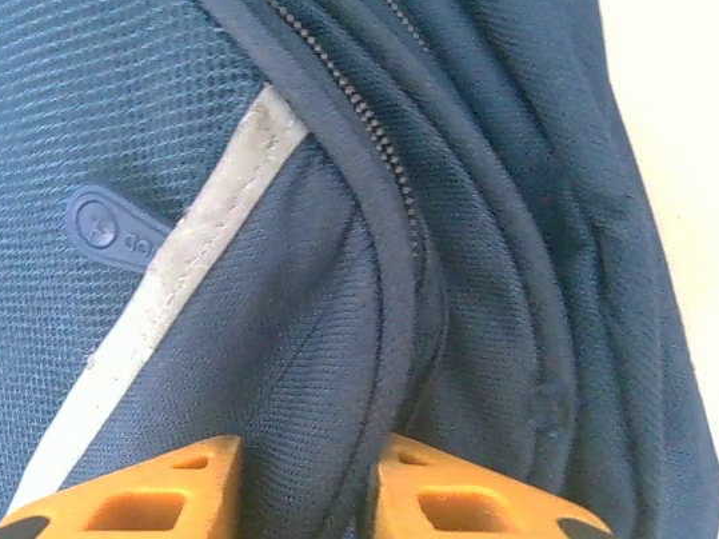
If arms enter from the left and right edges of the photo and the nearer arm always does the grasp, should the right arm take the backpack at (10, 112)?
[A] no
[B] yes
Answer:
A
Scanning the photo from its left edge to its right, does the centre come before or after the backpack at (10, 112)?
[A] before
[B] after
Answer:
B
